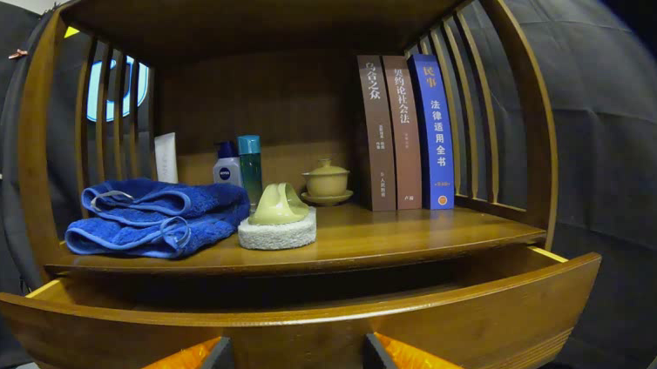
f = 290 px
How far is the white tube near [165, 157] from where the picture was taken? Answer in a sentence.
From where the picture was taken, the white tube near [165, 157] is about 442 mm away.

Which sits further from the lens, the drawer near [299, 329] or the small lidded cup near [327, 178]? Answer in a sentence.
Of the pair the small lidded cup near [327, 178] and the drawer near [299, 329], the one farther out is the small lidded cup.

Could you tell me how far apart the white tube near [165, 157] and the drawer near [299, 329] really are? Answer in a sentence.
The vector from the white tube near [165, 157] to the drawer near [299, 329] has a length of 444 mm.

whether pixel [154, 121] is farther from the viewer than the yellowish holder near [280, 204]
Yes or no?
yes

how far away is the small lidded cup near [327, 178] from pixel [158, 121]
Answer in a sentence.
As the crow flies, pixel [158, 121] to the small lidded cup near [327, 178] is 376 mm.

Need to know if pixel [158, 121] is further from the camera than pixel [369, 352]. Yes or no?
yes

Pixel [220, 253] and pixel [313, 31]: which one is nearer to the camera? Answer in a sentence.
Between pixel [313, 31] and pixel [220, 253], the nearer to the camera turns out to be pixel [220, 253].

